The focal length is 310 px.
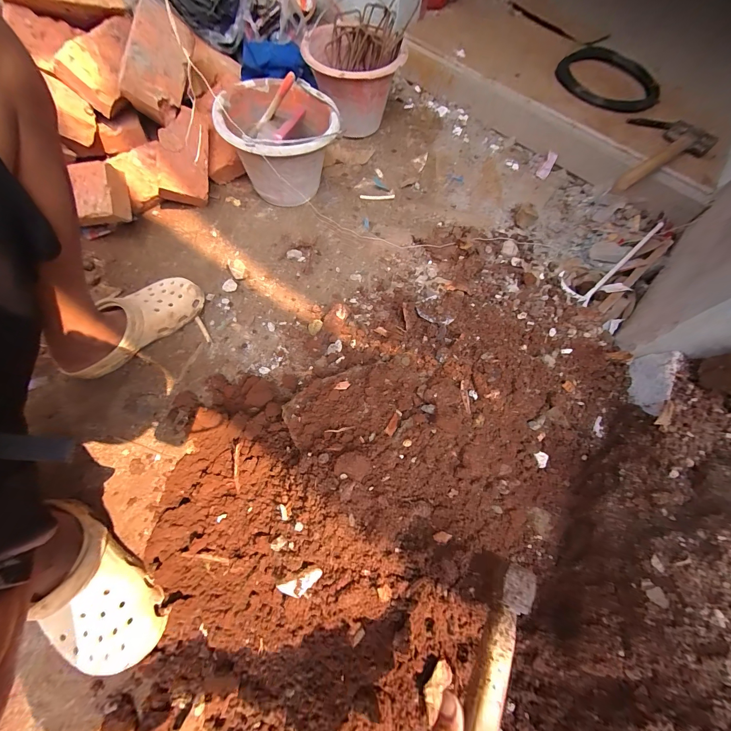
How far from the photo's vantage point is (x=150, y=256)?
67.4 cm

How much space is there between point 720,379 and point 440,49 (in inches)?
41.04

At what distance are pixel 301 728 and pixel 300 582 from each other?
14.6 cm

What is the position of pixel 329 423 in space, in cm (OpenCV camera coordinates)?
(-4.9, 7.9, 42.0)

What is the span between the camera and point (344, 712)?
1.088 ft

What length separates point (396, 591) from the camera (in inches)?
13.16

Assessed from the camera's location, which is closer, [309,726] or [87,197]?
[309,726]

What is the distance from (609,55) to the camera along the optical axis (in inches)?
35.65

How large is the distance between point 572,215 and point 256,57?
911 millimetres

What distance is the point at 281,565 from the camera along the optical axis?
35.6 centimetres

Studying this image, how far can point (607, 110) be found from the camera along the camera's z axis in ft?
2.66

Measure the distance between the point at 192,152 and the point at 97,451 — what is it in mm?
640

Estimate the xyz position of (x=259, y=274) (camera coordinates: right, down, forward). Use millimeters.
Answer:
(-230, -198, 671)

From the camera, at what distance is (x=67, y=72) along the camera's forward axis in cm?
57.7

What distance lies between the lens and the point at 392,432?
396 millimetres

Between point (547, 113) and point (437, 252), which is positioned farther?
point (547, 113)

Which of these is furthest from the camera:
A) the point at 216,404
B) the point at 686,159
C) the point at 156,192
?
the point at 686,159

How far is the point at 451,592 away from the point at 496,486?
0.487 feet

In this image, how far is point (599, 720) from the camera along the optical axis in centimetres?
31.0

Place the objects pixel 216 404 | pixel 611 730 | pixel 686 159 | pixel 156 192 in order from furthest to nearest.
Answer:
pixel 686 159 → pixel 156 192 → pixel 216 404 → pixel 611 730

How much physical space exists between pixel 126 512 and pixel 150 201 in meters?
0.65

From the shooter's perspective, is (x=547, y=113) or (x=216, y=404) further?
(x=547, y=113)

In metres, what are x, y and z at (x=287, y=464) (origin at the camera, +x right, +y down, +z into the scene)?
(-0.107, 0.136, 0.426)
